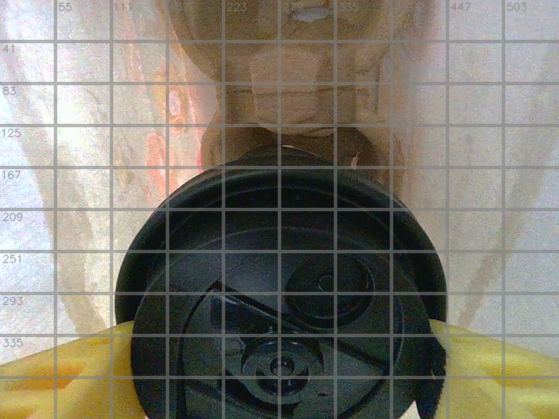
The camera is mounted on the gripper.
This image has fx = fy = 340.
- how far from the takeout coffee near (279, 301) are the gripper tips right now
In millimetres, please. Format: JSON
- {"result_mm": 18}
